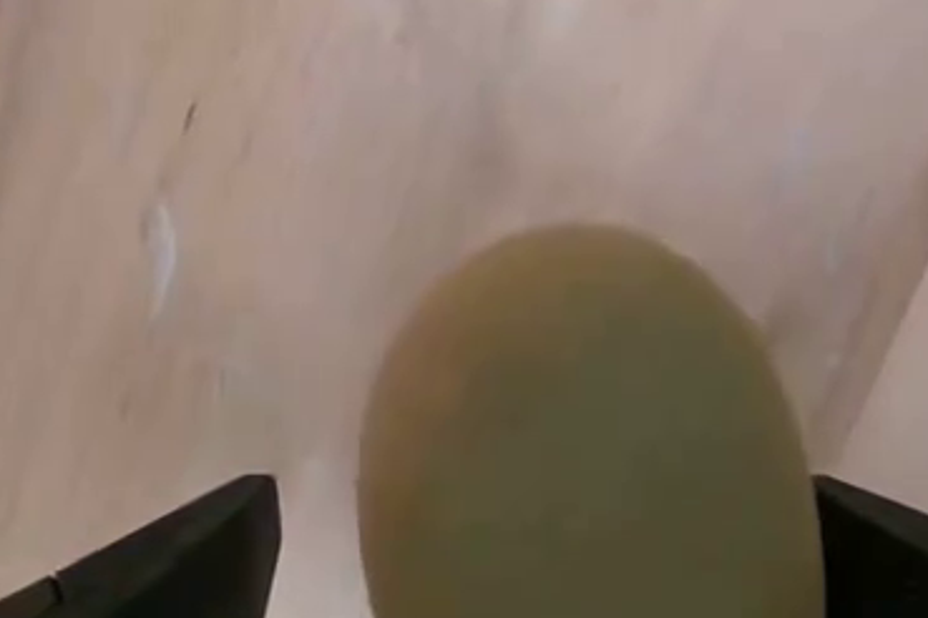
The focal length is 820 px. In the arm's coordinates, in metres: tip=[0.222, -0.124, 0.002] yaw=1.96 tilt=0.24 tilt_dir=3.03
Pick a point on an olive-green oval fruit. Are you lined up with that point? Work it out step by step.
Olive-green oval fruit: pixel (587, 521)
Spot straight below the gripper: (542, 518)
Offset right in the picture ≈ -0.001 m
Offset up in the picture ≈ 0.009 m
Picture right, in the arm's axes = (cos(yaw), sin(yaw)) = (cos(1.96), sin(1.96)) = (-0.379, 0.925)
Picture up, in the arm's axes = (-sin(yaw), cos(yaw)) = (-0.925, -0.379)
Move = offset right × picture right + offset up × picture up = -0.001 × (-0.379, 0.925) + 0.009 × (-0.925, -0.379) = (-0.008, -0.004) m
Target = tip + move = (0.222, -0.124) + (-0.008, -0.004) = (0.214, -0.128) m
Distance to move = √((-0.008)² + (-0.004)²) = 0.009 m
Lined up (within 0.02 m)? 0.009 < 0.02, so yes
